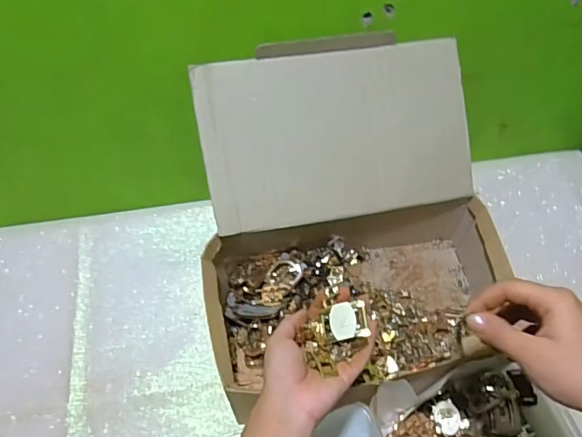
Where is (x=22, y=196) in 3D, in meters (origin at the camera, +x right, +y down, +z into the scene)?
(-0.352, -0.028, 0.700)

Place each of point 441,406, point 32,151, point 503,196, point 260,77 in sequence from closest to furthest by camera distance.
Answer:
1. point 441,406
2. point 260,77
3. point 32,151
4. point 503,196

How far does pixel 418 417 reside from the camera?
503 mm

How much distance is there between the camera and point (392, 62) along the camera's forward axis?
1.929 feet

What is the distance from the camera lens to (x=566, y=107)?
76.6 centimetres

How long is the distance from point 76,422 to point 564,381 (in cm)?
50.8

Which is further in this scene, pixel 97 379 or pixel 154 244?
pixel 154 244

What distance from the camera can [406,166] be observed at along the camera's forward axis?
600 millimetres

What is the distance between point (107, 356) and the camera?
60.7 cm

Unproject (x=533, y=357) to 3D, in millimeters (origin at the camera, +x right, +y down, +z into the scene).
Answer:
(157, 90, 301)

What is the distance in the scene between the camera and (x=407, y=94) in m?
0.592

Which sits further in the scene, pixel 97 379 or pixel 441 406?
pixel 97 379

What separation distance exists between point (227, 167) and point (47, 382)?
325 mm

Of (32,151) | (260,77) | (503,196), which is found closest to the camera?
(260,77)

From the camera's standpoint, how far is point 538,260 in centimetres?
67.7

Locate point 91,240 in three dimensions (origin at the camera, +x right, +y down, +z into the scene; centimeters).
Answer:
(-27.3, 3.2, 71.5)

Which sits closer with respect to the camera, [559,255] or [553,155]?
[559,255]

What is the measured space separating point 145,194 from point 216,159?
18.7cm

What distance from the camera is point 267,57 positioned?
1.904 ft

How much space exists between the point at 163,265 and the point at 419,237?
1.168 feet

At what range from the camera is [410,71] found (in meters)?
0.587

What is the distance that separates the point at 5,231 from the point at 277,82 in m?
0.455

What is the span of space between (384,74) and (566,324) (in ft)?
1.264
